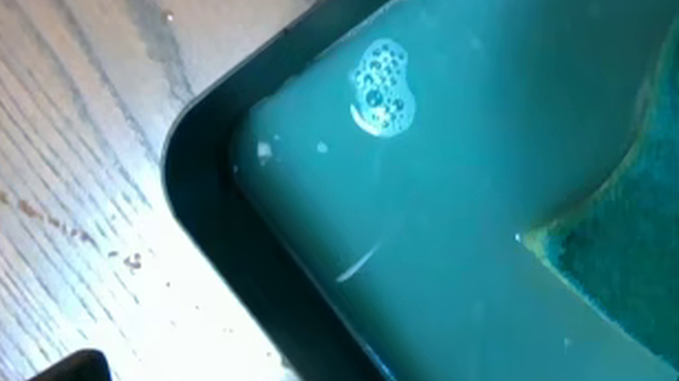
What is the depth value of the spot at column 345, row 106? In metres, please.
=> 0.222
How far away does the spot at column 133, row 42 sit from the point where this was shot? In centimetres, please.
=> 23.8
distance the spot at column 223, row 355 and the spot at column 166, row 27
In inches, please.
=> 4.5
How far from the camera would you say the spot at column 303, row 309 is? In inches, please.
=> 8.9
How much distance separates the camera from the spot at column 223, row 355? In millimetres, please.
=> 256
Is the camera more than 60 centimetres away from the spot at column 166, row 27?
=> No
